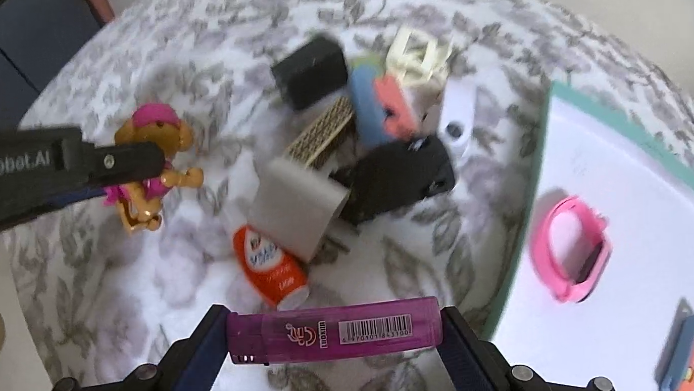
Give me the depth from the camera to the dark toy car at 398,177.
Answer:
0.160 metres
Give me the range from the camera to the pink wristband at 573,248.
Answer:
0.149 metres
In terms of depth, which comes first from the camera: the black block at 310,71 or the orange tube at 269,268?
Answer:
The orange tube
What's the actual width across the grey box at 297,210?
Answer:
0.043 metres
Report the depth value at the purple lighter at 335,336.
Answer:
0.102 metres
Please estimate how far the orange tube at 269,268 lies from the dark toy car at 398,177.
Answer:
0.082 metres
